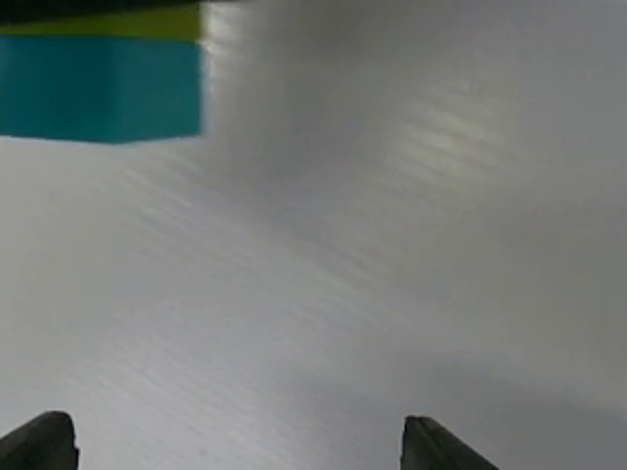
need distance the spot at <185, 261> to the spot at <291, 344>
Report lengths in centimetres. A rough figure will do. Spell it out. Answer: Four centimetres.
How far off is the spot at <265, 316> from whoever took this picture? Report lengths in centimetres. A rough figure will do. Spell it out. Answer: Twenty-five centimetres.
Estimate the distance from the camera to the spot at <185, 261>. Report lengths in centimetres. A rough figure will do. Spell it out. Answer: Twenty-five centimetres.
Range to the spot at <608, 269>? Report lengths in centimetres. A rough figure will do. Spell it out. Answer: Twenty-three centimetres.
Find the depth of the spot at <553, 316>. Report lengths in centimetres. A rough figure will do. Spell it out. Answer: Twenty-three centimetres.
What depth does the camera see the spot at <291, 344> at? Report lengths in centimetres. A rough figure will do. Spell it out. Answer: Twenty-five centimetres.
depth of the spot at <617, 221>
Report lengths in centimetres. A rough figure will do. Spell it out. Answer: Twenty-two centimetres.
